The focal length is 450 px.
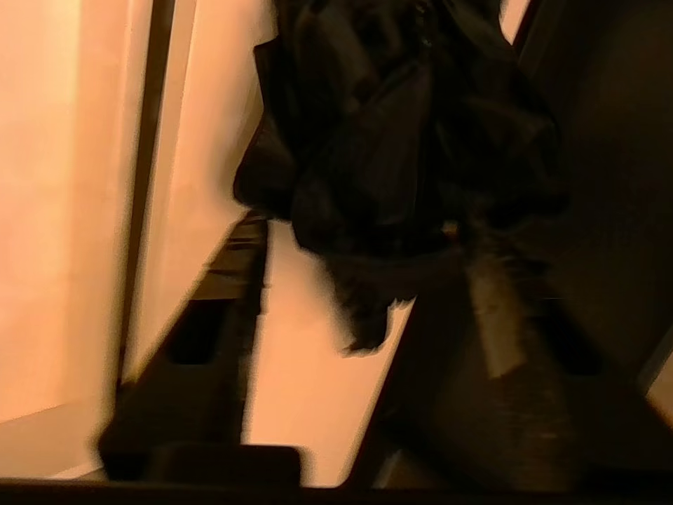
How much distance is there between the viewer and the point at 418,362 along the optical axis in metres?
0.59

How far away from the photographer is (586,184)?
1.576 feet

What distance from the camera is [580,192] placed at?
48.3 centimetres

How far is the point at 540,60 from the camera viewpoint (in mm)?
489

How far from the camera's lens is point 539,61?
489 millimetres
